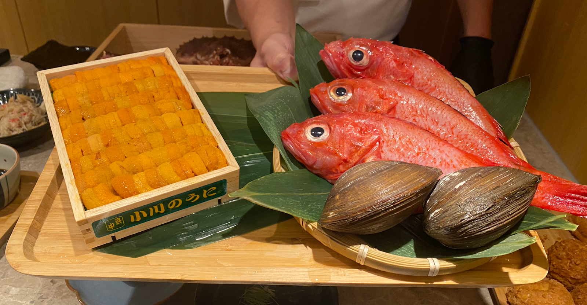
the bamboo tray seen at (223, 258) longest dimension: 42.3 cm
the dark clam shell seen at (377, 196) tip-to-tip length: 9.4 cm
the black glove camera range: 62.9 cm
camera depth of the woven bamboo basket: 33.0 cm
